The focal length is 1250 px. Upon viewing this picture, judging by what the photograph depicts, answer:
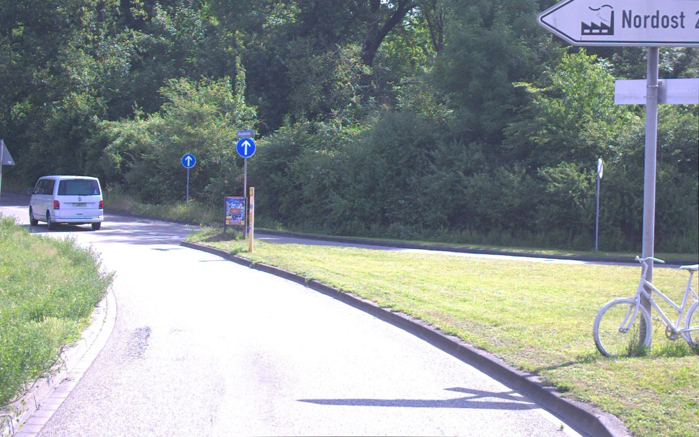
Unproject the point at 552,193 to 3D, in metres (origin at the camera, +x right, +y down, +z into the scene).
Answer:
(6.98, -0.70, 42.43)

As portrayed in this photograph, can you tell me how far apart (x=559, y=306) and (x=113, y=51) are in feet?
183

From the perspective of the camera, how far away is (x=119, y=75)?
67.1 m

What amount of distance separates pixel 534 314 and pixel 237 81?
39.4 meters

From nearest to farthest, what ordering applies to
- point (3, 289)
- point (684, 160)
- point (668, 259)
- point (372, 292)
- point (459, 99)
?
point (3, 289) < point (372, 292) < point (668, 259) < point (684, 160) < point (459, 99)

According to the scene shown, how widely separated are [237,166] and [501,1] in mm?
14186

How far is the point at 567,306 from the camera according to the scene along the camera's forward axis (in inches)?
798

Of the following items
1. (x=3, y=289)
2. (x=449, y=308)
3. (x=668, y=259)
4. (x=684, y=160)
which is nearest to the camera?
(x=3, y=289)

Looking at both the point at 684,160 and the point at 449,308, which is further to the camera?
the point at 684,160

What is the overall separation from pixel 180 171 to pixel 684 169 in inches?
1023

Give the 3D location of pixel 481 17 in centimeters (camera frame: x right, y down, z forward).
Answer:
(525, -761, 4865)

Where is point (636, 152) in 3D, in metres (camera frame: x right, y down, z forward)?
(9.56, -2.01, 41.26)

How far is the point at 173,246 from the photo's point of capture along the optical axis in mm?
38464

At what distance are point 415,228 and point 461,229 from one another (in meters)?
1.77

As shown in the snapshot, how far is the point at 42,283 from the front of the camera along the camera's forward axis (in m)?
19.8

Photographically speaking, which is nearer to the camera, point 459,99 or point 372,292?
point 372,292

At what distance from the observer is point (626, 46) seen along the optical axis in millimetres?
11844

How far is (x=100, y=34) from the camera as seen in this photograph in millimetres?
67439

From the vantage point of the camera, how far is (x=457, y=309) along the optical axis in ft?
63.0

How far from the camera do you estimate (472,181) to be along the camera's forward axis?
4414 cm

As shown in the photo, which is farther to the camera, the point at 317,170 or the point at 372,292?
the point at 317,170

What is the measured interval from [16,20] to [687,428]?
214 ft

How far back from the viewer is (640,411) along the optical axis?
9.39m
